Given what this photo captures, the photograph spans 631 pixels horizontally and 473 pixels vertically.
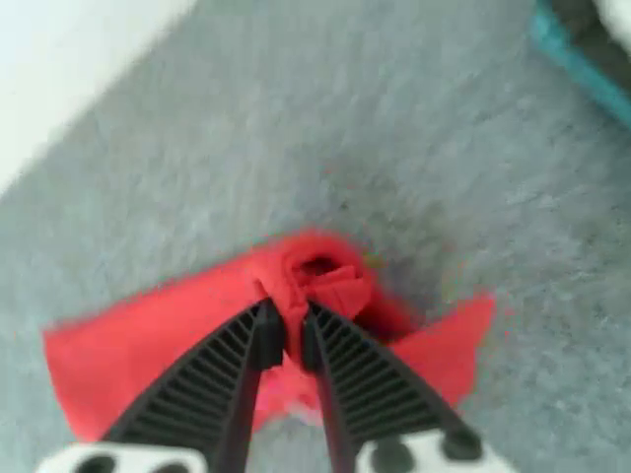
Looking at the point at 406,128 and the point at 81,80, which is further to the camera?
the point at 81,80

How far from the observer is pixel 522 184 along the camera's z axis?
0.285 meters

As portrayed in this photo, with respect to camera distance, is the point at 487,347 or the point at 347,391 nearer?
the point at 347,391

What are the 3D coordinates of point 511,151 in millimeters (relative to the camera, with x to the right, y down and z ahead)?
(129, -56, 292)

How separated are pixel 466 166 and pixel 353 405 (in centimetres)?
24.2

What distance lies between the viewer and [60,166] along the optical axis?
36.9 centimetres

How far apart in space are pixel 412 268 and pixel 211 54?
0.239m

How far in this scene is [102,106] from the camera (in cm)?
37.6

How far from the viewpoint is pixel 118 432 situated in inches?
3.21

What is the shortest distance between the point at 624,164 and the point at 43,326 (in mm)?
413

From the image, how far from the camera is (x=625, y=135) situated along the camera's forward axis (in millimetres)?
280

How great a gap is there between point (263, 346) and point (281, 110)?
0.826 ft

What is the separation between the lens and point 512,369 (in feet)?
0.856

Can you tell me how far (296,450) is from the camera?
0.275m

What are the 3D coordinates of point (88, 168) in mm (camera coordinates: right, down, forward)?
(-183, -55, 362)

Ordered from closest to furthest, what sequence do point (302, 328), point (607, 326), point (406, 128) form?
point (302, 328) → point (607, 326) → point (406, 128)

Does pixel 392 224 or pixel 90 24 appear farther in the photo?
pixel 90 24

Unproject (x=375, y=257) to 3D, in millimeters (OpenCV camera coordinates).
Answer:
(41, 13, 294)

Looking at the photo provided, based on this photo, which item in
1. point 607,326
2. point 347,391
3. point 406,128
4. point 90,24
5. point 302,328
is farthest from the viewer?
point 90,24

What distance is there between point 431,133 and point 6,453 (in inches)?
14.81

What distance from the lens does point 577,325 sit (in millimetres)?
259

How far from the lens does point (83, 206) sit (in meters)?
0.353

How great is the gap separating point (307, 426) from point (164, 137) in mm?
241
